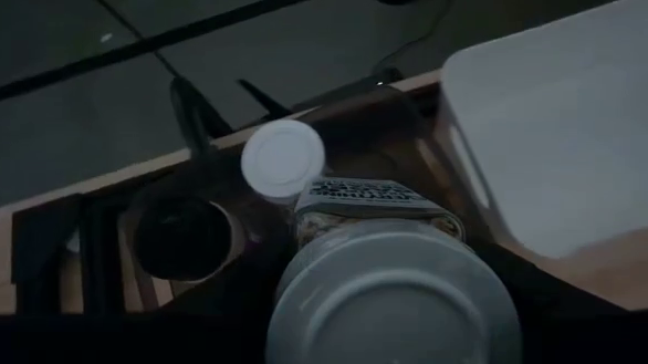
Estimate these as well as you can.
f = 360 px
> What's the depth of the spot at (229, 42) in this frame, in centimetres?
138.1 cm
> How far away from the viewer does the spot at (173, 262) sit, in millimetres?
185 mm
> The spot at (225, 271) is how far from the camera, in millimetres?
75 mm
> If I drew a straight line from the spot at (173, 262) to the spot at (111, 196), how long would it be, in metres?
0.168 m
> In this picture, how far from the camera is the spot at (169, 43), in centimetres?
142.2 cm
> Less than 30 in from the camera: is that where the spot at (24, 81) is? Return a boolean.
false
